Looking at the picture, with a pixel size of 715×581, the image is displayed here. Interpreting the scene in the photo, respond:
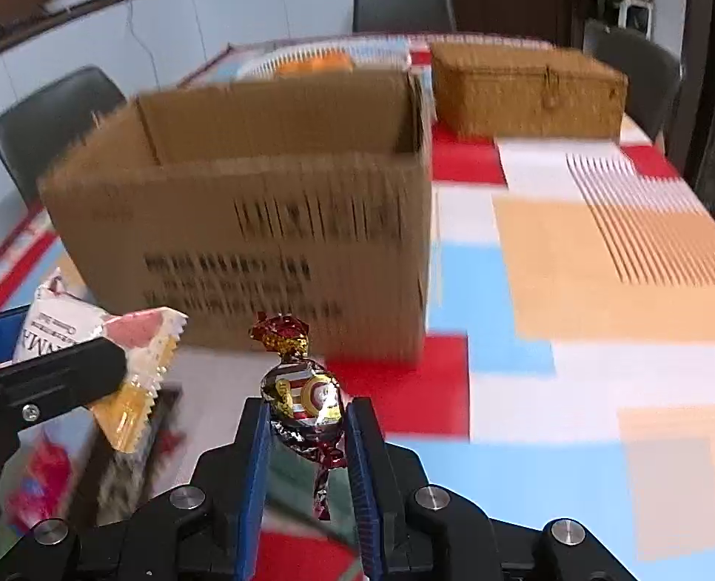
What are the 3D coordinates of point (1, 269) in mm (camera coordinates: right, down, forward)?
(-415, -25, 417)

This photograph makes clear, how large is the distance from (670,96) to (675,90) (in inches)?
0.54

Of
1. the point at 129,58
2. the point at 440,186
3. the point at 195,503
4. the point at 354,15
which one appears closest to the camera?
the point at 195,503

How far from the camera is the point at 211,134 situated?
343 millimetres

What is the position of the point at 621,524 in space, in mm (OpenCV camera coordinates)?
(152, 129, 201)

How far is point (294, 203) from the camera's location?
0.697 ft

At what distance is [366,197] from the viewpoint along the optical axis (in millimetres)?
206

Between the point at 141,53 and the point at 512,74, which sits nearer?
the point at 512,74

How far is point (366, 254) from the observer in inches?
9.10

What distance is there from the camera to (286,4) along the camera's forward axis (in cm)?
170.7

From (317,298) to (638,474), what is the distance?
0.735 ft

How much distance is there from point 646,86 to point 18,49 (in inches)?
57.29

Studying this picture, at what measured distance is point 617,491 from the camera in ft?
0.710

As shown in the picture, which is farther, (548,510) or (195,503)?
(548,510)

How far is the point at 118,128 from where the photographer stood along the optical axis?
0.998ft

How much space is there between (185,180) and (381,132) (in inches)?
6.76

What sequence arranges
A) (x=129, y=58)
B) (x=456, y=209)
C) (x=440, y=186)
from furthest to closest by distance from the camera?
1. (x=129, y=58)
2. (x=440, y=186)
3. (x=456, y=209)

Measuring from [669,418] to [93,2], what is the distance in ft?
5.689

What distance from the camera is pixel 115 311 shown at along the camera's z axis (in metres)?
0.295

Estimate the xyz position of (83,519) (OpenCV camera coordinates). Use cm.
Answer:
(-14.2, 12.4, 18.8)

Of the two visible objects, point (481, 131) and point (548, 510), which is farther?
point (481, 131)

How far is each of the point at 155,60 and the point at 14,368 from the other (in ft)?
5.952

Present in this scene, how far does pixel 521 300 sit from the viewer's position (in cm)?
33.4
